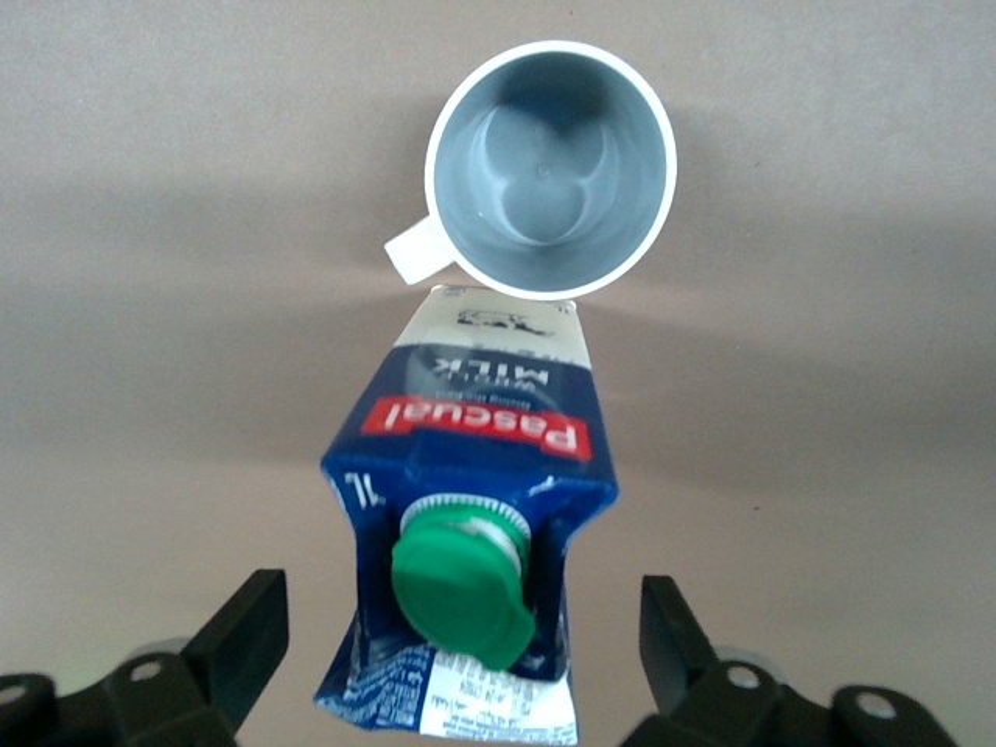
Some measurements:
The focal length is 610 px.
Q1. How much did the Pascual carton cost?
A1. I can't tell the carton's price from this photo.

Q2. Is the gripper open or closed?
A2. It's open.

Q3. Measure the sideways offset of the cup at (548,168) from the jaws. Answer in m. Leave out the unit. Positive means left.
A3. -0.032

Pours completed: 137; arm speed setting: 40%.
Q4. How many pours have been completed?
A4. 137 pours have been completed.

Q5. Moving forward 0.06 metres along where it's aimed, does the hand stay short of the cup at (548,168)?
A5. yes

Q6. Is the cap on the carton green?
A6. Yes, it's green.

